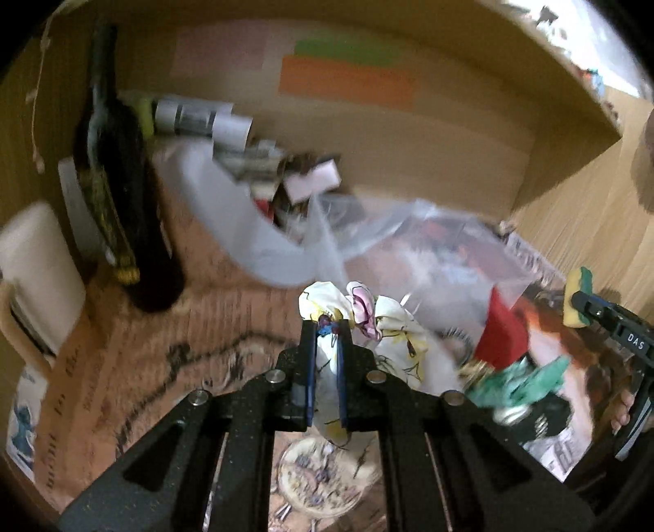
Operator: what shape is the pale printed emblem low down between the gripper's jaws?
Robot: round
Operator: Which one is more in the foreground, pixel column 381, row 193 or the white floral cloth at column 388, row 327?
Robot: the white floral cloth at column 388, row 327
Operator: Report the depth value at pixel column 393, row 390. Give it in inches.
Robot: 3 inches
Operator: The dark bottle at column 119, row 184 — depth, in inches?
Robot: 6 inches
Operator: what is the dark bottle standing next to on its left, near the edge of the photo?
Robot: a white mug
Operator: Which sits closer to the camera, pixel column 310, row 90 or the green crumpled cloth at column 527, row 381, in this frame?
Robot: the green crumpled cloth at column 527, row 381
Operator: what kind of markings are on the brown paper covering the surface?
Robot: it's printed with lines of dark text and drawings.
